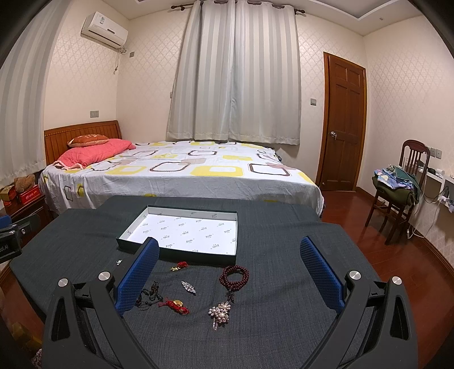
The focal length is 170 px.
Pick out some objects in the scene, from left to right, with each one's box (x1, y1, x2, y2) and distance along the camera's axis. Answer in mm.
- bed: [39, 121, 324, 216], 886 mm
- shallow box: [117, 206, 237, 265], 486 mm
- black cord necklace: [135, 281, 163, 310], 279 mm
- red cord bracelet: [158, 300, 190, 315], 262 mm
- silver hair clip: [181, 281, 196, 295], 313 mm
- black cord necklace: [208, 265, 249, 330], 250 mm
- dark red bead bracelet: [219, 265, 249, 292], 322 mm

